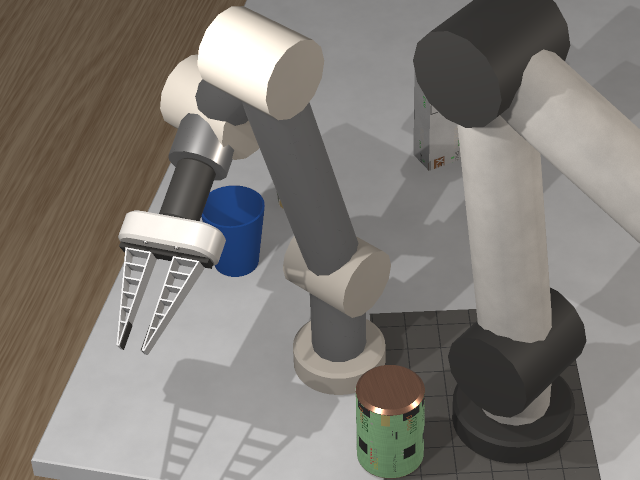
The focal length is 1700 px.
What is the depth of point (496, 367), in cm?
179.6
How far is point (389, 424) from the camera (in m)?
1.802
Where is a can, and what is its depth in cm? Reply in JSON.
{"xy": [390, 421], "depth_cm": 179.9}
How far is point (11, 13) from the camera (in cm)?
407.8
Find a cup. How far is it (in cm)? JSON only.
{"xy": [237, 227], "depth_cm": 204.8}
